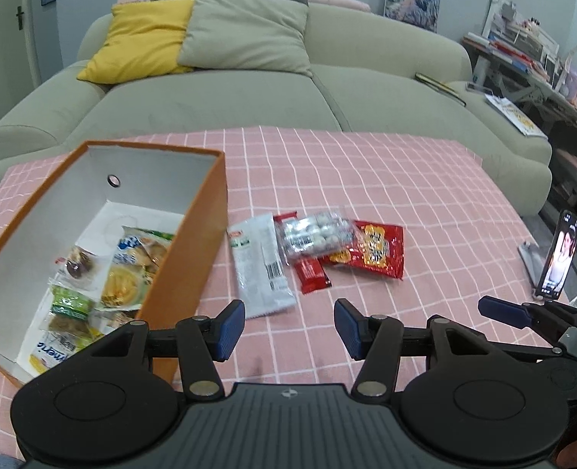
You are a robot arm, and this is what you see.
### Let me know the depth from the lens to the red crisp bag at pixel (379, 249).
34.8 centimetres

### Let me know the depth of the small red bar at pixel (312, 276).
32.7 centimetres

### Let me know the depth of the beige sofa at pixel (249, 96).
67.6 centimetres

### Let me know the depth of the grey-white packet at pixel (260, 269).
31.6 centimetres

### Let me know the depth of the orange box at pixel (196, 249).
26.4 centimetres

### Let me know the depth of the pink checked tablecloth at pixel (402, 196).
46.7 centimetres

